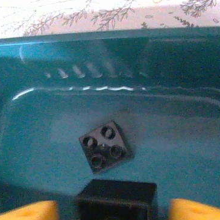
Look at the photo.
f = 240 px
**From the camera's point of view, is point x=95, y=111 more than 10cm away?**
Yes.

